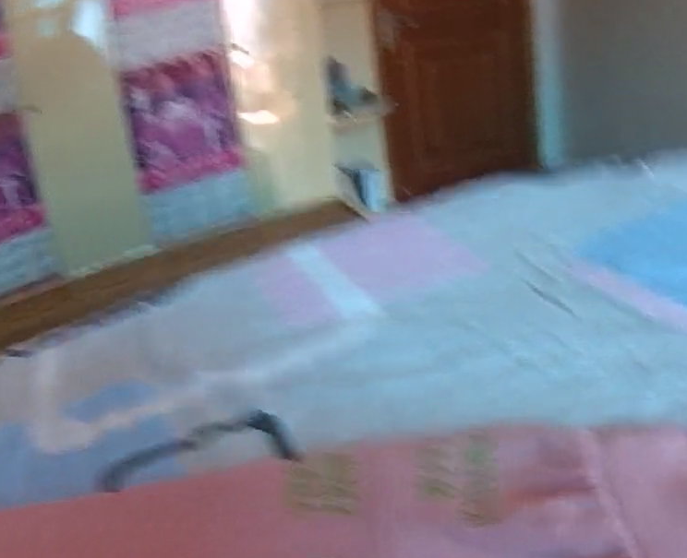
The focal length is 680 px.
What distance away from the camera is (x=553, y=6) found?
2.959m

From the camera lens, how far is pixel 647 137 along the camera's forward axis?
8.524ft

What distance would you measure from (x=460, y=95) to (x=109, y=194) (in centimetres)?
160.8

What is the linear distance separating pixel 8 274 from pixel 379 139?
1.607 m

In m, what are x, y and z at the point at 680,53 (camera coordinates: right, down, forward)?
(1.209, -0.907, 2.283)

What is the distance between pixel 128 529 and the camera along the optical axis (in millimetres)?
300

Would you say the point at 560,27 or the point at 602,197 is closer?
the point at 602,197

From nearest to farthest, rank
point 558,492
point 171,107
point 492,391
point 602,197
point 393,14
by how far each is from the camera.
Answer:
point 558,492 < point 492,391 < point 602,197 < point 171,107 < point 393,14

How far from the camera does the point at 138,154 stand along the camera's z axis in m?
2.335

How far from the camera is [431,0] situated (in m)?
2.872

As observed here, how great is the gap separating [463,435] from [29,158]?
2.282 m

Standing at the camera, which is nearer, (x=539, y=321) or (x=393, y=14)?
(x=539, y=321)

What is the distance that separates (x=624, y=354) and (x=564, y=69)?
9.814ft

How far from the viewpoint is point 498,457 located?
304mm

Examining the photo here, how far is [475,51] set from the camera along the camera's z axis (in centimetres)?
300.9

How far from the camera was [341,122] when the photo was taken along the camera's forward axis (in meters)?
2.675

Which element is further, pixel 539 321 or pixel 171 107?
pixel 171 107

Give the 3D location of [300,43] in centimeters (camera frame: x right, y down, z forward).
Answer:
(-18.5, -85.8, 241.0)

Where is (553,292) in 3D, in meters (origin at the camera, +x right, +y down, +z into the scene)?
(0.136, 0.008, 0.433)

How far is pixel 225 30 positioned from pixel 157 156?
0.492 m

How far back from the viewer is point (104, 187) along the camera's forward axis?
7.627 ft

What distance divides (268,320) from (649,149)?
8.411 ft

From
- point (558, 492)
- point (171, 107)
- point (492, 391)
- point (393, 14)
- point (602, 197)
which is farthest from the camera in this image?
point (393, 14)
